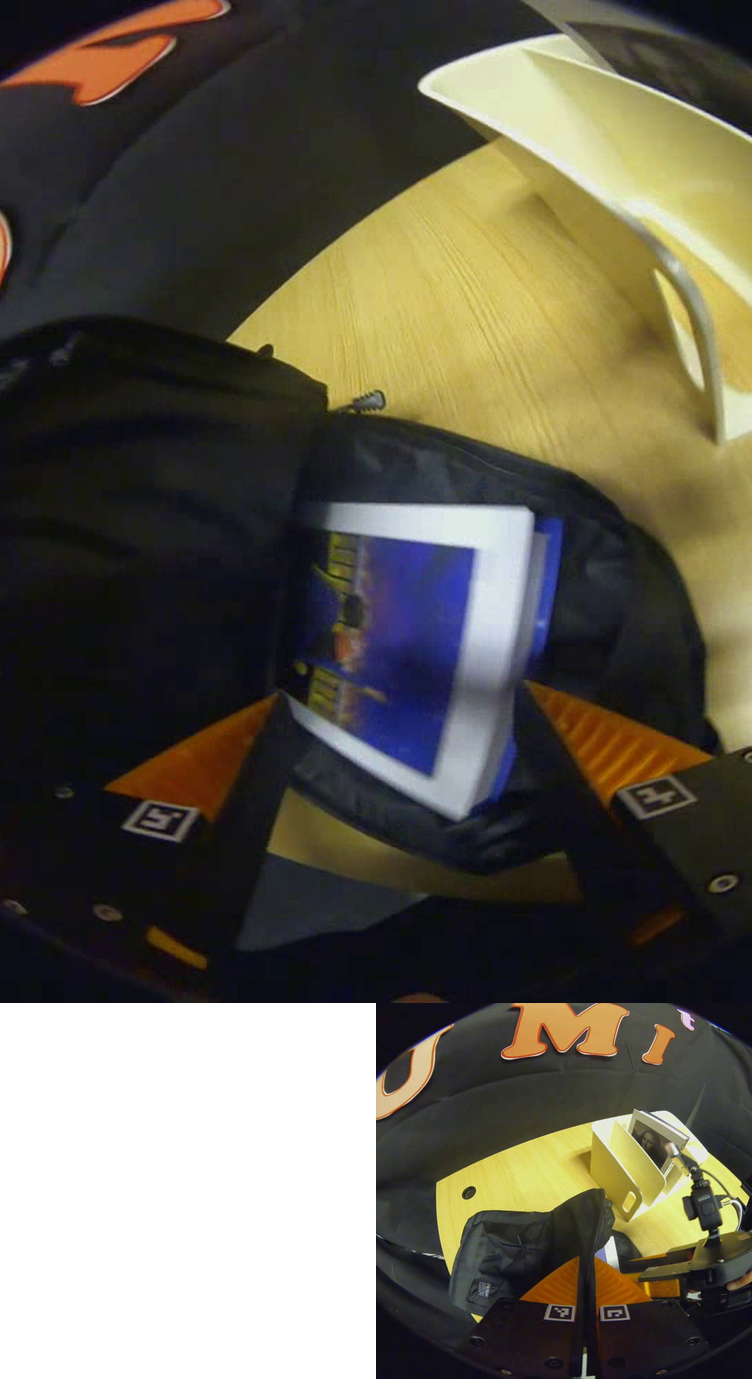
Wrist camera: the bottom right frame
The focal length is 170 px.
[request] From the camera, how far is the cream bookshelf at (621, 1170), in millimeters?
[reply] 347 mm
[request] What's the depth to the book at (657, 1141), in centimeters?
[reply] 34.4 cm
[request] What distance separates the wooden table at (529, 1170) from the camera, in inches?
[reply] 21.3 in
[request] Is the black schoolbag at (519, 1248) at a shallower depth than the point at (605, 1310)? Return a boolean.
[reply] false
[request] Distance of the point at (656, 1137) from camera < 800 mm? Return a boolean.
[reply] true
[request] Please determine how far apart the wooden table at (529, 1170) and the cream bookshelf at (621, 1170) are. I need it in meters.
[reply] 0.308 m
